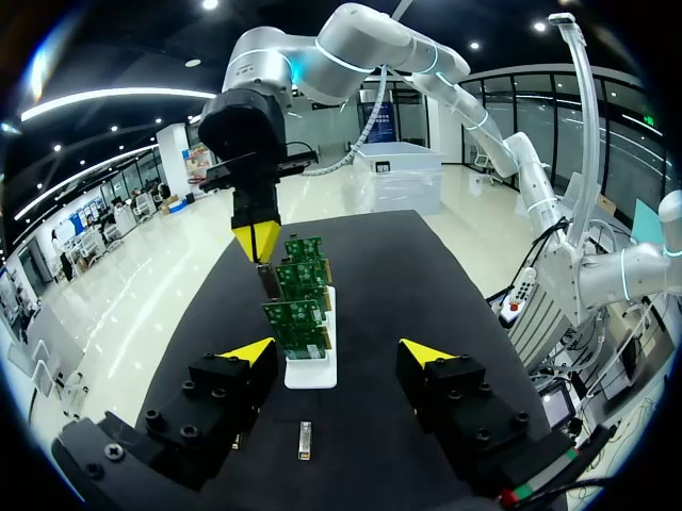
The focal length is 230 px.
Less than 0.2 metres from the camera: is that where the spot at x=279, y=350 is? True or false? False
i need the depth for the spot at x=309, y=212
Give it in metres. I'd estimate 2.988 metres.
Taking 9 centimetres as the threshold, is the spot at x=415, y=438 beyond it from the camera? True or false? True
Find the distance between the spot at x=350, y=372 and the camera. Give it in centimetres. Somewhere near 31.4 centimetres.
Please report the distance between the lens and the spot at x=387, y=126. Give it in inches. About 175.4 inches.
